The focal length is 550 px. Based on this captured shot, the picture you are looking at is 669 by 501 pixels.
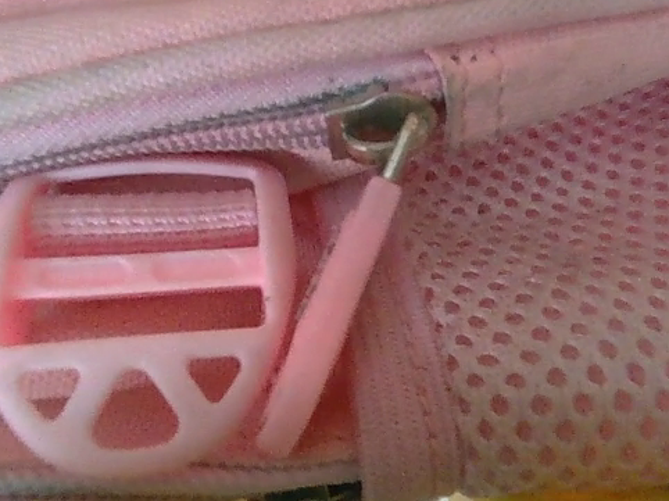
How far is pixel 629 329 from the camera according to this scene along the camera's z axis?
0.06 metres

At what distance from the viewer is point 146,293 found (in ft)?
0.20

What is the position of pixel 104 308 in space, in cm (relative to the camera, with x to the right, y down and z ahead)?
(-2.6, 0.6, 6.2)

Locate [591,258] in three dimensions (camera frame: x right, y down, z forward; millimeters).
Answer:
(33, 1, 71)

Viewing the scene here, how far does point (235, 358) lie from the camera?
59mm

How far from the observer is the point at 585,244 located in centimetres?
7.2

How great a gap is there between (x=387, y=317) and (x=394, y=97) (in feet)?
0.09

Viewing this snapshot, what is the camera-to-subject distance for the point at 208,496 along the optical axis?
2.37 inches

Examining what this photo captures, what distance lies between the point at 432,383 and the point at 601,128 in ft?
0.16

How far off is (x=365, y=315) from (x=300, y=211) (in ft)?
0.05

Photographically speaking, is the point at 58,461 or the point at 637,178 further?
the point at 637,178

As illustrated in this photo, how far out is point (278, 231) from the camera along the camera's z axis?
0.211 ft

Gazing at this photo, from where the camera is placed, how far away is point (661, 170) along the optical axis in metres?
0.08

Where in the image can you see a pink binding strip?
[405, 442]

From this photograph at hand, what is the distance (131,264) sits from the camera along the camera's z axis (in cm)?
6.2

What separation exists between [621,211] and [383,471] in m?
0.05
